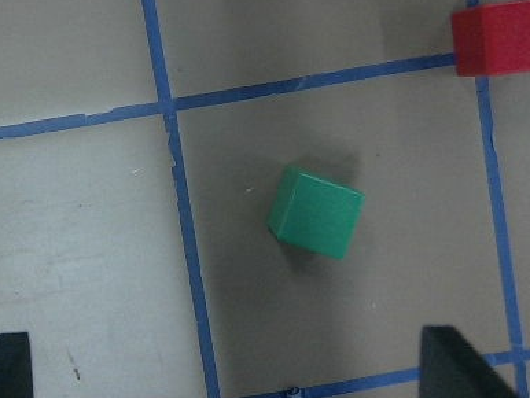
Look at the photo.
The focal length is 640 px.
### can u tell if the red block @ 501,37 is left or right of gripper
Tell me briefly.
Right, as far as I can tell.

### How far to go forward till I'm level with the red block @ 501,37? Round it. Tell me briefly.
It's 29 cm.

### For the gripper to line up with the red block @ 501,37, what vertical move in the gripper frame is needed? Round it. Tell me briefly.
Roughly 8 cm up.

